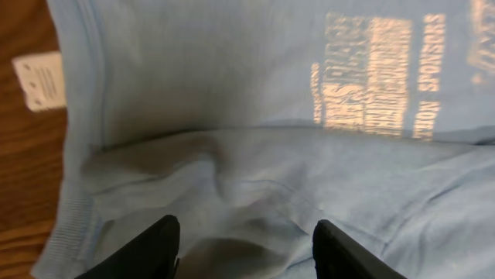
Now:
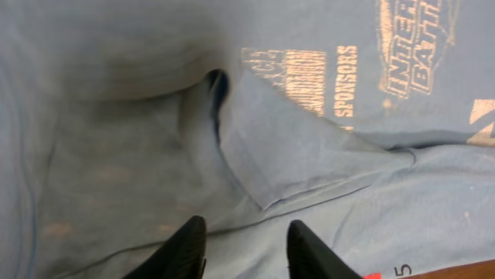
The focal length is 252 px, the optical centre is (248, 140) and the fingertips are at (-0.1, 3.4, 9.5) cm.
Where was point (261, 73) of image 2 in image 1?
[345, 41]
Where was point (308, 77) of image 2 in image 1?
[392, 46]
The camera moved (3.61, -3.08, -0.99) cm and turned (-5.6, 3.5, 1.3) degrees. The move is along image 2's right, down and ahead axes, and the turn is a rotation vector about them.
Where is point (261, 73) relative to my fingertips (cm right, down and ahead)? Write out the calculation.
Same point in image 1: (345, 41)
Lens distortion: small
Corrected for the turn = (345, 41) rotated by (5.6, -3.5, -1.3) degrees = (329, 12)
Parallax in x = 329 - 261 = 68 px
Pixels from centre = 329 - 248 = 81 px
Depth = (focal length × move right - pixels from centre × move ahead) / parallax = (252 × 3.61 - 81 × (-0.99)) / 68 = (909.72 - (-80.19)) / 68 = 989.91 / 68 = 14.6 cm
Right of the camera = (x - centre x) × depth / focal length = (261 - 248) × 14.6 / 252 = 0.8 cm
Down from the camera = (y - centre y) × depth / focal length = (73 - 140) × 14.6 / 252 = -3.9 cm
From the fingertips = (right, down, depth) - fingertips = (0.8, -3.9, 14.6) - (-0.1, 3.4, 9.5) = (0.9, -7.3, 5.1) cm
Between the fingers? no
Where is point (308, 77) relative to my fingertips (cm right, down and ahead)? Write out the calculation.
Same point in image 1: (392, 46)
Lens distortion: small
Corrected for the turn = (392, 46) rotated by (5.6, -3.5, -1.3) degrees = (375, 17)
Parallax in x = 375 - 308 = 67 px
Pixels from centre = 375 - 248 = 127 px
Depth = (focal length × move right - pixels from centre × move ahead) / parallax = (252 × 3.61 - 127 × (-0.99)) / 67 = (909.72 - (-125.73)) / 67 = 1035.45 / 67 = 15.5 cm
Right of the camera = (x - centre x) × depth / focal length = (308 - 248) × 15.5 / 252 = 3.7 cm
Down from the camera = (y - centre y) × depth / focal length = (77 - 140) × 15.5 / 252 = -3.9 cm
From the fingertips = (right, down, depth) - fingertips = (3.7, -3.9, 15.5) - (-0.1, 3.4, 9.5) = (3.8, -7.3, 6.0) cm
Between the fingers? no
